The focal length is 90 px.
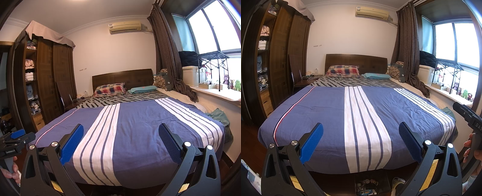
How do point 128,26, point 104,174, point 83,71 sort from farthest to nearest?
point 83,71 > point 128,26 > point 104,174

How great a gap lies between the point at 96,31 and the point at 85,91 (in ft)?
5.570

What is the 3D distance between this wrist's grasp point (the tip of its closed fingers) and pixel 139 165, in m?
0.293

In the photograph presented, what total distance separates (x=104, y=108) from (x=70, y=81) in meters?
1.685

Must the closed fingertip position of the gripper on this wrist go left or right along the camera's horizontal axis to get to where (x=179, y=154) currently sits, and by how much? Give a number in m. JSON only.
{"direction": "right", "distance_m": 0.053}

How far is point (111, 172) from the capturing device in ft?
0.991

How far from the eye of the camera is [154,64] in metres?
2.085

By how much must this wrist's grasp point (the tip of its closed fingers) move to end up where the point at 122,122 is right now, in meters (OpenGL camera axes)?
(0.012, -0.132, -0.527)

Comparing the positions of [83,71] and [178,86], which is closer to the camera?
[178,86]

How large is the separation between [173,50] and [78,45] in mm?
2354

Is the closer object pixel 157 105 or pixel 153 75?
pixel 157 105

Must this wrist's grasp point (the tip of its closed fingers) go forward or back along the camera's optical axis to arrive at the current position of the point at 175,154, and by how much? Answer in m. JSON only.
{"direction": "back", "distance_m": 0.062}

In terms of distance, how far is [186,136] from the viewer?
35.0 centimetres

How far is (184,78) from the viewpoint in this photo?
1.280m

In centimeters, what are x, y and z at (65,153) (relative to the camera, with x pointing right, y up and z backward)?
(-5.3, -5.2, -6.7)

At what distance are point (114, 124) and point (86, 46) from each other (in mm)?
2322

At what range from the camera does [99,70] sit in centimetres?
222.2

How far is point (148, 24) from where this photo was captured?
180.7cm

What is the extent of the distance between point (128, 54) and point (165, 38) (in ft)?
3.359

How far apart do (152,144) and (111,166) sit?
8.13 inches

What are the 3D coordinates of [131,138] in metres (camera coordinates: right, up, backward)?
(0.056, -0.202, -0.451)

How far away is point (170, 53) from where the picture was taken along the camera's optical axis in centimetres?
127.9

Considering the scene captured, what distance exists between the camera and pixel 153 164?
28.6 centimetres

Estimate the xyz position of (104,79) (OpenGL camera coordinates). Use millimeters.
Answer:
(-399, 469, -2196)

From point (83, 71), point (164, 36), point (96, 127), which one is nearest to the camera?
point (96, 127)

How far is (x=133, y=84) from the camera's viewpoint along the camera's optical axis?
215.3 centimetres

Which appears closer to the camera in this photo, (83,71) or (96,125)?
(96,125)
